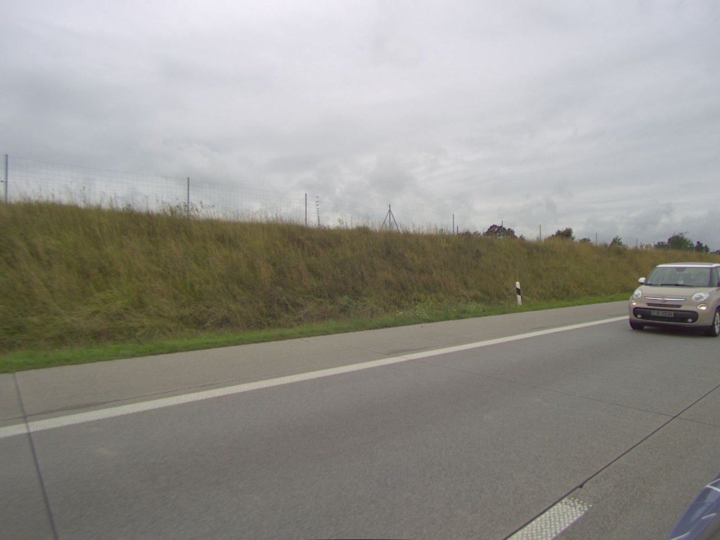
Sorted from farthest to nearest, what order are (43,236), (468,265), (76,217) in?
1. (468,265)
2. (76,217)
3. (43,236)

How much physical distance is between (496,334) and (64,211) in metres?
12.4

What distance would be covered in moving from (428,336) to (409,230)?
45.1 feet

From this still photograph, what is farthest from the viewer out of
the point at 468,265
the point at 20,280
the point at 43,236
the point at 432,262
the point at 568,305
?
the point at 468,265

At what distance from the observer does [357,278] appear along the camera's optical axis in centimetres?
1701

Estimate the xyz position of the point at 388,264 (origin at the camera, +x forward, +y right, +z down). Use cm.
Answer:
(1850, 118, -20)

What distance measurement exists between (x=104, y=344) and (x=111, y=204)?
780cm

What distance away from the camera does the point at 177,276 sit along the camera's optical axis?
41.7ft

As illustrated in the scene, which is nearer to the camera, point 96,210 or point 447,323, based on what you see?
point 447,323

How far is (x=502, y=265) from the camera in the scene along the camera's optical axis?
24166mm

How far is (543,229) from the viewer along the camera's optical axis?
32156 millimetres

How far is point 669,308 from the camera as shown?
1026 centimetres

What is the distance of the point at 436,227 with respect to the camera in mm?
24789

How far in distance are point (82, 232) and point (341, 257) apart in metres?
8.55

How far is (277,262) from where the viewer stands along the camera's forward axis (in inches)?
615

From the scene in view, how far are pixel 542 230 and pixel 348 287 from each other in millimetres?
21182

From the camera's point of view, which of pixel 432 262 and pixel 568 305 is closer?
pixel 568 305

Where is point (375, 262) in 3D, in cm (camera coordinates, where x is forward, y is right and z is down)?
(1850, 64, -32)

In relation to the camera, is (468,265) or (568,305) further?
(468,265)

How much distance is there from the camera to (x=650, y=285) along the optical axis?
11.0 metres

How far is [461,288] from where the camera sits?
19.9 metres

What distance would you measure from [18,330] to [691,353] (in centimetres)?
1310

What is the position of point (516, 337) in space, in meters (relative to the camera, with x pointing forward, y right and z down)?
(9.93, 3.48, 1.44)
